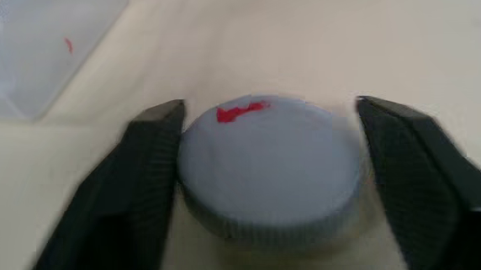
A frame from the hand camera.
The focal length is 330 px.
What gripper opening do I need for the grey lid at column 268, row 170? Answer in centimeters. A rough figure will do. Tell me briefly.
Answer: roughly 5 cm
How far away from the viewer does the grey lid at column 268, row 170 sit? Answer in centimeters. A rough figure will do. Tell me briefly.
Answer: Approximately 8 cm.
